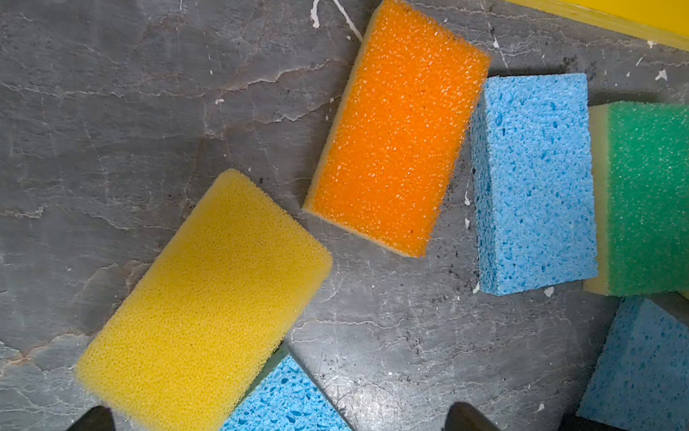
the yellow sponge near [205, 310] observed depth	15.7 cm
pixel [336, 232] observed depth	20.9 cm
pixel [411, 344] observed depth	22.7 cm
pixel [425, 51] observed depth	20.6 cm
pixel [58, 51] observed depth	15.4 cm
pixel [552, 217] observed depth	24.8 cm
pixel [421, 155] z-depth	20.6 cm
